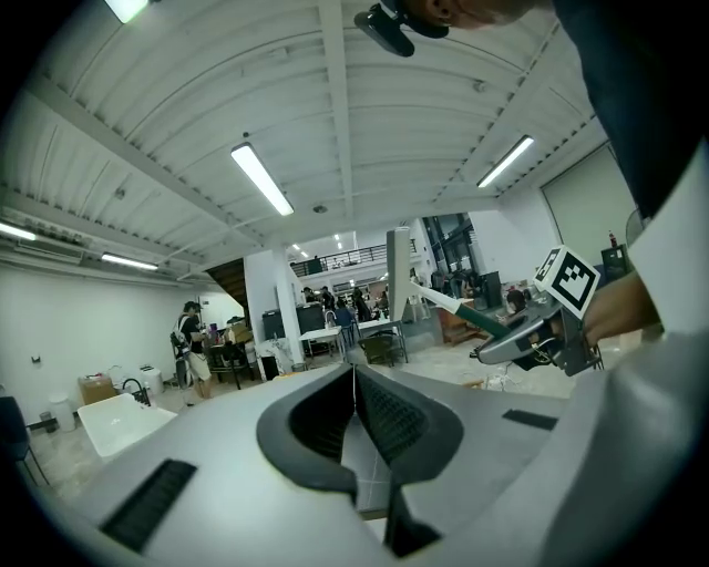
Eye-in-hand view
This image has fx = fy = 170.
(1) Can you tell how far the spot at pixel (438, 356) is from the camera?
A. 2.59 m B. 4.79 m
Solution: A. 2.59 m
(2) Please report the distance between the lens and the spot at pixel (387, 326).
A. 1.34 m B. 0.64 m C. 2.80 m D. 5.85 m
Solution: C. 2.80 m
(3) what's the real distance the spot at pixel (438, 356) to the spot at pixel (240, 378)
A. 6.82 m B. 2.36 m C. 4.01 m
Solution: C. 4.01 m
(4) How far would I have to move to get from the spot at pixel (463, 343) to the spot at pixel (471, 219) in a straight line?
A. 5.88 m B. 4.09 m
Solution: B. 4.09 m
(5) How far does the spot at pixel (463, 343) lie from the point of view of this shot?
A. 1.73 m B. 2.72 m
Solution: B. 2.72 m
